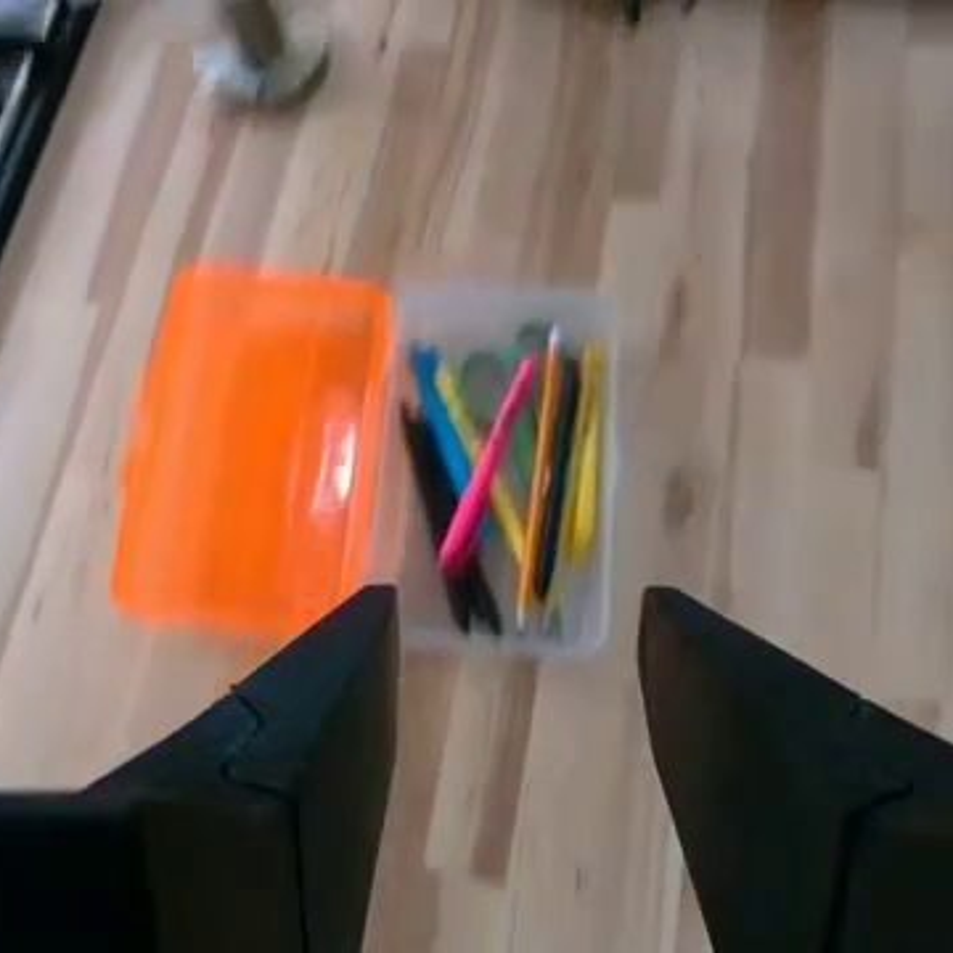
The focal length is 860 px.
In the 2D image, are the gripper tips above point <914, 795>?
Yes.
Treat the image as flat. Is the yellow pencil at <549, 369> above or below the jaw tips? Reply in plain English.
In the image, the yellow pencil at <549, 369> is above the jaw tips.
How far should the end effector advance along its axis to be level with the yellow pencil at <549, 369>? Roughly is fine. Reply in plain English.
Still 43 cm.
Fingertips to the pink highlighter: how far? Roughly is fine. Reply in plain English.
It measures 39 cm.
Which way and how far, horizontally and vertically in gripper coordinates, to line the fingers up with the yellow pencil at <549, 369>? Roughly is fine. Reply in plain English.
Go 5 cm to the right and 6 cm down.
